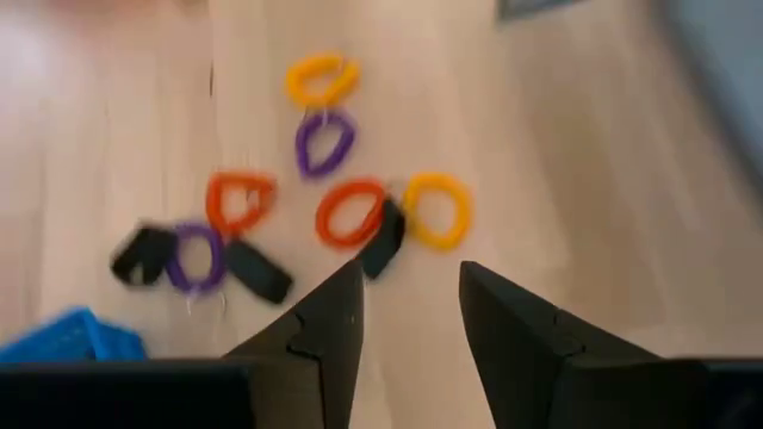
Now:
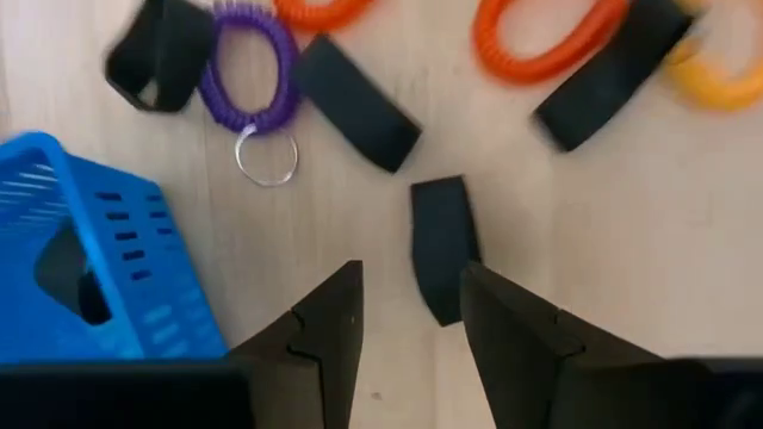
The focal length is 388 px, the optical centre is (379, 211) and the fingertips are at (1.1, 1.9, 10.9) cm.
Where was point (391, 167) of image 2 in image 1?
[278, 300]
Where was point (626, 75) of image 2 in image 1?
[393, 239]
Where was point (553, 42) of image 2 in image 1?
[358, 225]
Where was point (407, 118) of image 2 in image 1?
[284, 273]
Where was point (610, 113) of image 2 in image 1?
[387, 258]
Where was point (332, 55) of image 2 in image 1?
[242, 245]
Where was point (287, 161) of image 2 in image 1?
[218, 307]
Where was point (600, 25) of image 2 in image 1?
[376, 215]
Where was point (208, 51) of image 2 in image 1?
[171, 250]
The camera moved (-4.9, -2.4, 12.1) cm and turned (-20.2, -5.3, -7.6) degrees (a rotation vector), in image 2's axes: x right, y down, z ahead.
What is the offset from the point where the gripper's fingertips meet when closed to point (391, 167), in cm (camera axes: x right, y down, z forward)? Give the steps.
In image 1: (278, 300)
Lens distortion: small
Without the rotation = (278, 300) rotated by (20.2, 5.3, 7.6) degrees = (315, 150)
Parallax in x = 315 - 391 = -76 px
Pixels from centre = 315 - 379 = -64 px
Depth = (focal length * move right - pixels from centre * move ahead) / parallax = (388 * (-4.9) - (-64) * 12.1) / (-76) = (-1901.2 - (-774.4)) / (-76) = -1126.8 / (-76) = 14.8 cm
Right of the camera = (x - centre x) * depth / focal length = (391 - 379) * 14.8 / 388 = 0.5 cm
Down from the camera = (y - centre y) * depth / focal length = (167 - 211) * 14.8 / 388 = -1.7 cm
From the fingertips = (right, down, depth) - fingertips = (0.5, -1.7, 14.8) - (1.1, 1.9, 10.9) = (-0.6, -3.6, 3.9) cm
Between the fingers? no
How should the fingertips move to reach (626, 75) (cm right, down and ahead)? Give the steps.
In image 1: (393, 239)
Lens distortion: small
Without the rotation = (393, 239) rotated by (20.2, 5.3, 7.6) degrees = (436, 103)
Parallax in x = 436 - 626 = -190 px
Pixels from centre = 436 - 379 = 57 px
Depth = (focal length * move right - pixels from centre * move ahead) / parallax = (388 * (-4.9) - 57 * 12.1) / (-190) = (-1901.2 - 689.7) / (-190) = -2590.9 / (-190) = 13.6 cm
Right of the camera = (x - centre x) * depth / focal length = (626 - 379) * 13.6 / 388 = 8.7 cm
Down from the camera = (y - centre y) * depth / focal length = (75 - 211) * 13.6 / 388 = -4.8 cm
From the fingertips = (right, down, depth) - fingertips = (8.7, -4.8, 13.6) - (1.1, 1.9, 10.9) = (7.6, -6.7, 2.7) cm
Between the fingers? no
